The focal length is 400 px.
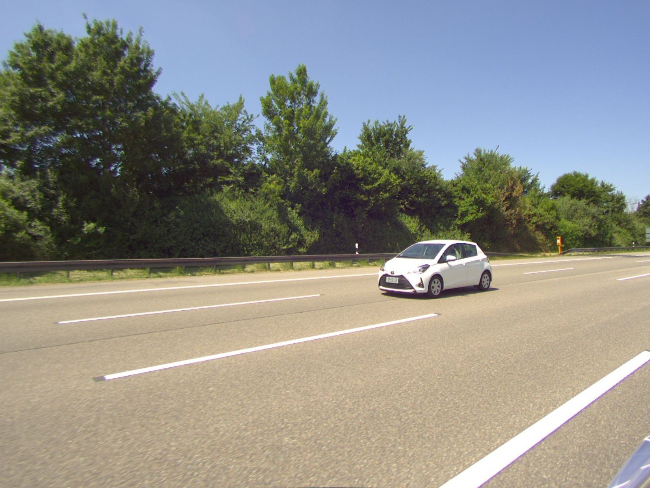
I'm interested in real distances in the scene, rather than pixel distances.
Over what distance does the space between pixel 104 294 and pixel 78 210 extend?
36.3 ft

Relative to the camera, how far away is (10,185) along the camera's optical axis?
18.7 m

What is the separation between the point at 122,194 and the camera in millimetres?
21182

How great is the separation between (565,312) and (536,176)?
67377mm

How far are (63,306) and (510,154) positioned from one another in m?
61.5

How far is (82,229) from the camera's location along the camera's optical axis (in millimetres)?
19327

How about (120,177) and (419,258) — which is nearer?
(419,258)

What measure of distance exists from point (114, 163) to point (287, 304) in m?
15.7

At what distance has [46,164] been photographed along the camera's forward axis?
62.0ft

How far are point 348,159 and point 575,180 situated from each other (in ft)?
152

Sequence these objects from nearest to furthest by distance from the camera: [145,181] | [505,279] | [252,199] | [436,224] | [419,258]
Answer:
[419,258], [505,279], [145,181], [252,199], [436,224]

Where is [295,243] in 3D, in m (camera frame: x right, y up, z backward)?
(-1.97, 0.05, -27.39)

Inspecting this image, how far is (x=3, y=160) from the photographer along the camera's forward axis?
22039 mm

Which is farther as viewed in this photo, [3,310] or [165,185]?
[165,185]

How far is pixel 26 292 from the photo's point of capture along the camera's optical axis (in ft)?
36.6

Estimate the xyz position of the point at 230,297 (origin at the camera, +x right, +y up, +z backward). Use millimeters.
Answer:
(-2383, -1295, -10232)

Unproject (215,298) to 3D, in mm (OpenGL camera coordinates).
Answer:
(-2732, -1299, -10147)

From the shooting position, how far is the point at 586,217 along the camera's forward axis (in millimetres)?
57292

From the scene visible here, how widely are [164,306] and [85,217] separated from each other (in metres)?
13.8

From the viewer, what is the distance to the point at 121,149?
79.6 ft

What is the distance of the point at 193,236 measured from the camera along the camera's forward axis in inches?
902

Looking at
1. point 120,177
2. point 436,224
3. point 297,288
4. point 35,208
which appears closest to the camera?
point 297,288

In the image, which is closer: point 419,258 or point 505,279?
point 419,258
